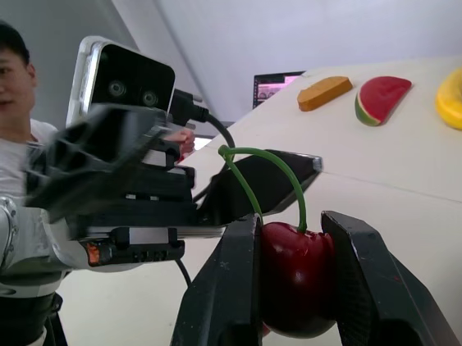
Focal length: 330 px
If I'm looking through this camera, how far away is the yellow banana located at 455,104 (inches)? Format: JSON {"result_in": 17.0}
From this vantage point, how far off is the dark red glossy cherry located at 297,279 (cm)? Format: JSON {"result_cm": 7.9}
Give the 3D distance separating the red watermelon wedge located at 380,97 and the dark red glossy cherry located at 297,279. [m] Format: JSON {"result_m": 0.521}
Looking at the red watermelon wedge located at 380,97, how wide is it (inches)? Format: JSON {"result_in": 2.7}
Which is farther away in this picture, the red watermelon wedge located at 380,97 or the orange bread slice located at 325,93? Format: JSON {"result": "orange bread slice"}
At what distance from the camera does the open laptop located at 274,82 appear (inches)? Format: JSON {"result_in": 42.6}
